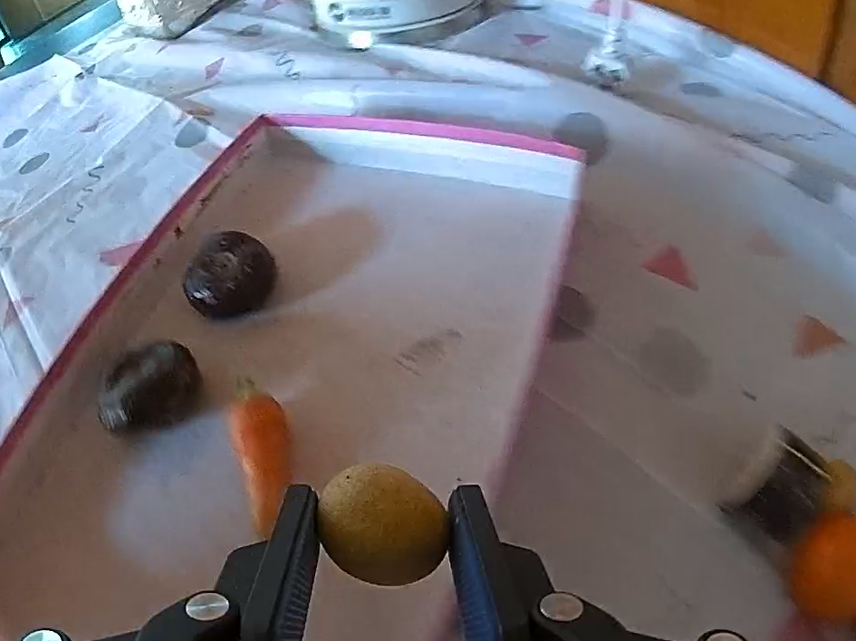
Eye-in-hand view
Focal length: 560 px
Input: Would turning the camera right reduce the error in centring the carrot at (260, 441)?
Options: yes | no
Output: no
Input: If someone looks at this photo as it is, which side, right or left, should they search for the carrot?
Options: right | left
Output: left
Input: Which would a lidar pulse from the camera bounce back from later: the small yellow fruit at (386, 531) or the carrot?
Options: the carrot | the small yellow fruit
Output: the carrot
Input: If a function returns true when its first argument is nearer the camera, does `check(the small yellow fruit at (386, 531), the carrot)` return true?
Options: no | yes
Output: yes
